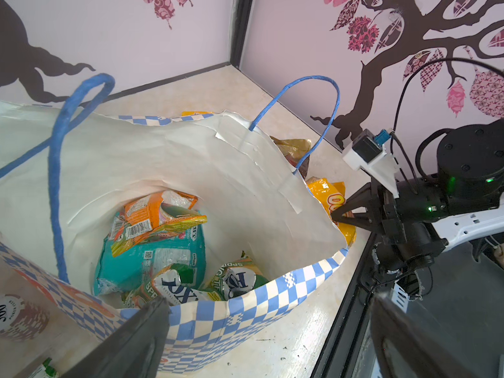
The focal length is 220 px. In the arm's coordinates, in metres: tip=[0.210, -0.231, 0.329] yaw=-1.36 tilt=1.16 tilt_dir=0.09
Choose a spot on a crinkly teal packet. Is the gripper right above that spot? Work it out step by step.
Crinkly teal packet: pixel (154, 260)
Where the gripper would land: (229, 340)
Gap right in the image ≈ -0.109 m
Gap up in the image ≈ 0.117 m
Image right, in the arm's axes = (cos(yaw), sin(yaw)) = (cos(-1.36), sin(-1.36)) = (0.209, -0.978)
Image up, in the arm's axes = (-sin(yaw), cos(yaw)) = (0.978, 0.209)
Move = gap right * image right + gap up * image up = -0.109 * (0.209, -0.978) + 0.117 * (0.978, 0.209) = (0.092, 0.131) m
Target = tip + move = (0.210, -0.231) + (0.092, 0.131) = (0.302, -0.100) m
Distance to move = sqrt(0.092^2 + 0.131^2) = 0.160 m
Lined up (within 0.02 m)? 0.160 >= 0.02, so no
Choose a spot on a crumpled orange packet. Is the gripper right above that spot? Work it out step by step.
Crumpled orange packet: pixel (144, 216)
Where the gripper would land: (229, 340)
Gap right in the image ≈ -0.125 m
Gap up in the image ≈ 0.152 m
Image right, in the arm's axes = (cos(yaw), sin(yaw)) = (cos(-1.36), sin(-1.36)) = (0.209, -0.978)
Image up, in the arm's axes = (-sin(yaw), cos(yaw)) = (0.978, 0.209)
Move = gap right * image right + gap up * image up = -0.125 * (0.209, -0.978) + 0.152 * (0.978, 0.209) = (0.123, 0.154) m
Target = tip + move = (0.210, -0.231) + (0.123, 0.154) = (0.333, -0.077) m
Distance to move = sqrt(0.123^2 + 0.154^2) = 0.197 m
Lined up (within 0.02 m)? 0.197 >= 0.02, so no
